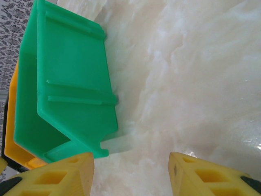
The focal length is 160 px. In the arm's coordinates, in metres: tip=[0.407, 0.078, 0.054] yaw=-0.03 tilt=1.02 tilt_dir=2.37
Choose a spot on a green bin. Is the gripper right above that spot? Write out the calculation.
Green bin: pixel (69, 73)
Where the gripper would land: (174, 152)
Gap right in the image ≈ -0.072 m
Gap up in the image ≈ 0.068 m
Image right, in the arm's axes = (cos(yaw), sin(yaw)) = (cos(-0.03), sin(-0.03)) = (1.000, -0.030)
Image up, in the arm's axes = (-sin(yaw), cos(yaw)) = (0.030, 1.000)
Move = gap right × image right + gap up × image up = -0.072 × (1.000, -0.030) + 0.068 × (0.030, 1.000) = (-0.070, 0.070) m
New position = tip + move = (0.407, 0.078) + (-0.070, 0.070) = (0.337, 0.148) m
Distance to move = √((-0.070)² + 0.070²) = 0.099 m
Lined up (within 0.02 m)? 0.099 ≥ 0.02, so no
